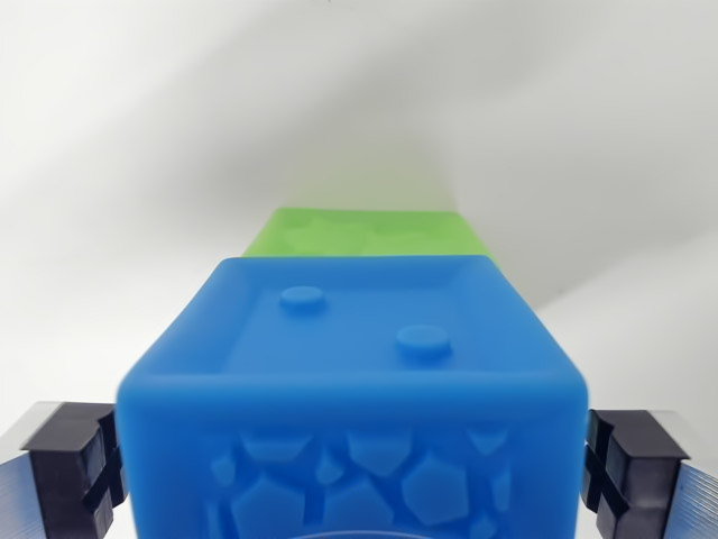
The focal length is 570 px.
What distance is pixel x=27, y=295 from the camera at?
around 17.2 cm
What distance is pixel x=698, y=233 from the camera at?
around 16.2 cm
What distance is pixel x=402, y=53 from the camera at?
around 14.9 cm
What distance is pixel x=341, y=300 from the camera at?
around 9.4 cm
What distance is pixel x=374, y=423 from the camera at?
around 6.8 cm
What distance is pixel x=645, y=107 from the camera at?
around 15.2 cm
